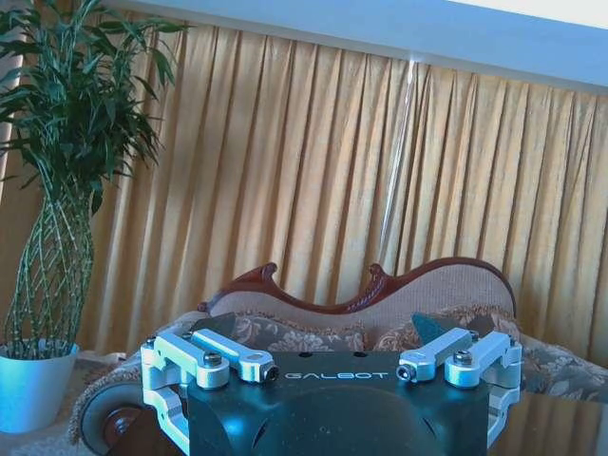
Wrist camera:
Can you tell me whether point (485, 297) or point (486, 82) is closer to the camera?
point (485, 297)

What distance is point (259, 42) from the camera at? A rough figure will do. Say it as you would aloud.
two hundred fifty-one centimetres

Out of point (348, 216) and point (68, 306), which one is the farther away?
point (348, 216)

Now determine: point (45, 200) or point (220, 64), which is farther from the camera?
point (220, 64)

What's the as-the-crow-flies distance from point (259, 42) to point (348, 216)? A rough figure will do. Say it as you would aloud.
one hundred thirty-one centimetres

distance point (485, 297) and point (220, 64)
A rough figure will do. Say it as you would aloud.
two hundred eighteen centimetres

